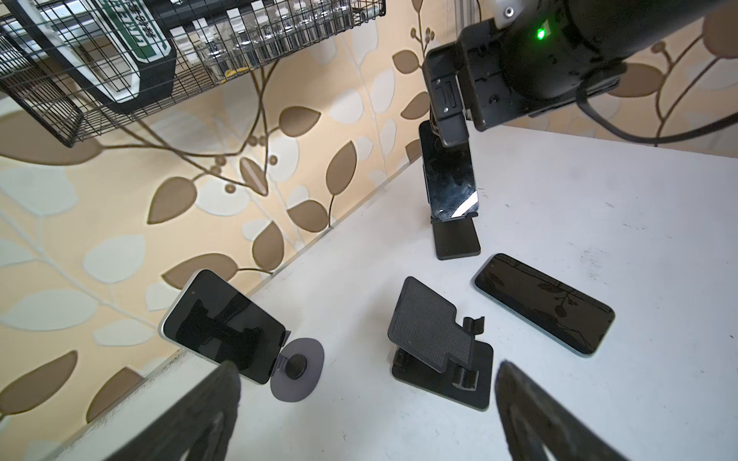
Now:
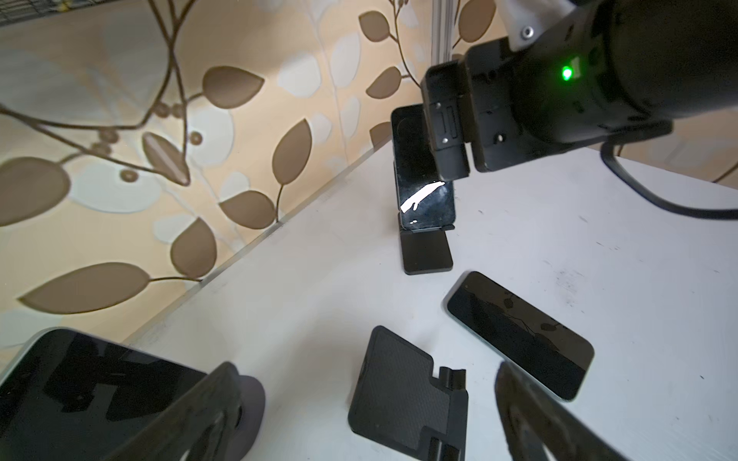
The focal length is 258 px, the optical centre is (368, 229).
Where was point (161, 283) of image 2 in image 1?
[245, 273]
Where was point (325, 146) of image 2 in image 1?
[368, 162]
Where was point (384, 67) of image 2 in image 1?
[416, 93]
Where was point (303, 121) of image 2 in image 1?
[350, 143]
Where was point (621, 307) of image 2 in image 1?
[646, 278]
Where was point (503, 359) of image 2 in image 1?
[525, 323]
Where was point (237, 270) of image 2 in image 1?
[299, 263]
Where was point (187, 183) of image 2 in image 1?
[266, 194]
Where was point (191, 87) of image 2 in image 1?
[272, 123]
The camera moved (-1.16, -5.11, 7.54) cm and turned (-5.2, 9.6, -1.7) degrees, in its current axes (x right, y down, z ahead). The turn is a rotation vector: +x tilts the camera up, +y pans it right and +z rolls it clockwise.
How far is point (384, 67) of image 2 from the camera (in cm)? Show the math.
Same point in image 1: (416, 93)
Lens distortion: small, but non-square pixels can throw off triangulation
Depth by eye ~ 53.7 cm
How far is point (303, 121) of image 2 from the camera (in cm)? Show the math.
Same point in image 1: (350, 143)
Lens distortion: small
With the camera's turn undone = (350, 143) rotated by (5.2, -9.6, 1.7) degrees = (307, 112)
Parallax in y = 112 - 121 = -9 px, too small to triangulate
Depth by eye ~ 46.0 cm
